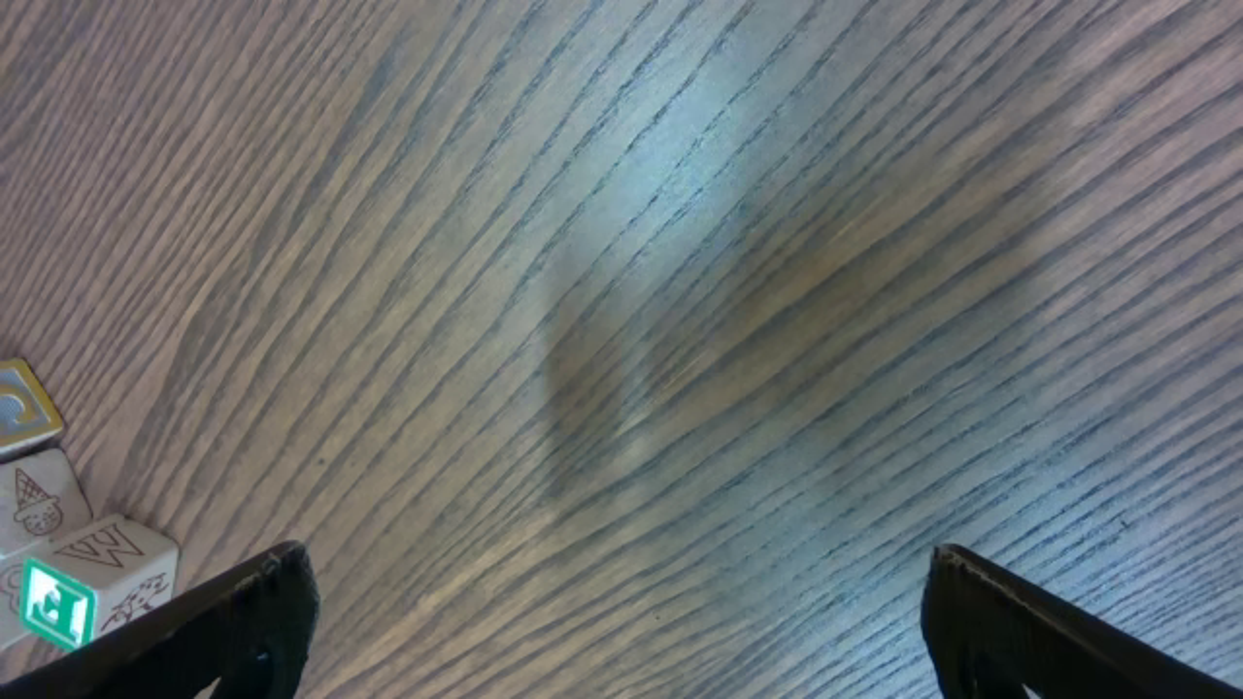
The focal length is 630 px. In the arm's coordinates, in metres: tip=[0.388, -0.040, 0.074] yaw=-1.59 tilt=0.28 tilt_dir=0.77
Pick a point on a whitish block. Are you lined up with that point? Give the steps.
Whitish block: pixel (45, 511)
Spot straight below the gripper: (678, 405)
Offset right in the image ≈ -0.228 m
Offset up in the image ≈ -0.055 m
Image right, in the arm's axes = (cos(yaw), sin(yaw)) = (cos(-1.59), sin(-1.59)) = (-0.019, -1.000)
Image up, in the arm's axes = (-sin(yaw), cos(yaw)) = (1.000, -0.019)
Move = offset right · image right + offset up · image up = -0.228 · (-0.019, -1.000) + (-0.055) · (1.000, -0.019) = (-0.051, 0.229) m
Goal = tip + move = (0.388, -0.040) + (-0.051, 0.229) = (0.337, 0.189) m
Distance to move = √((-0.051)² + 0.229²) = 0.235 m
Lined up (within 0.02 m)? 0.235 ≥ 0.02, so no
